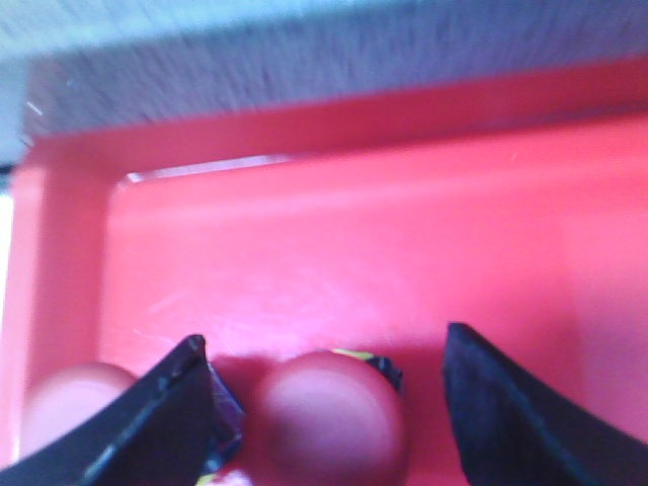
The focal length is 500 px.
<question>need to line the fingers up with the red tray near (390, 232), which way, left or right?</question>
<answer>Easy: right.</answer>
